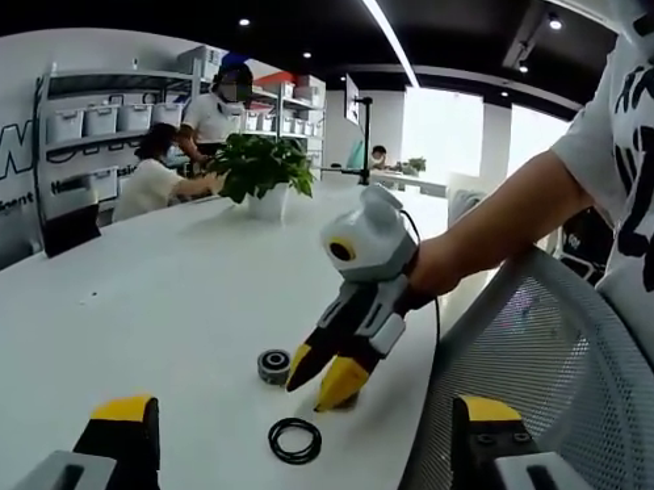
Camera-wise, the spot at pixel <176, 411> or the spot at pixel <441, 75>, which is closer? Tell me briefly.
The nearer one is the spot at pixel <176, 411>.

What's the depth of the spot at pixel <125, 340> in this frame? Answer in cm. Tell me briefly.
I'd say 31 cm.

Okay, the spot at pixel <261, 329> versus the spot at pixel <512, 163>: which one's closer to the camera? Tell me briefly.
Closer: the spot at pixel <261, 329>

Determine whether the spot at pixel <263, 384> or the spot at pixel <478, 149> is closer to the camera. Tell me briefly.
I'd say the spot at pixel <263, 384>.

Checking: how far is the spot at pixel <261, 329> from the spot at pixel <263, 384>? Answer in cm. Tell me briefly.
11 cm or so.

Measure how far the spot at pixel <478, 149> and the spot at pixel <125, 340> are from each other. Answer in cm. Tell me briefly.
That's roughly 571 cm.

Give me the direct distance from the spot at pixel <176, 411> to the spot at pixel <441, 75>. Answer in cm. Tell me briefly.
~581 cm

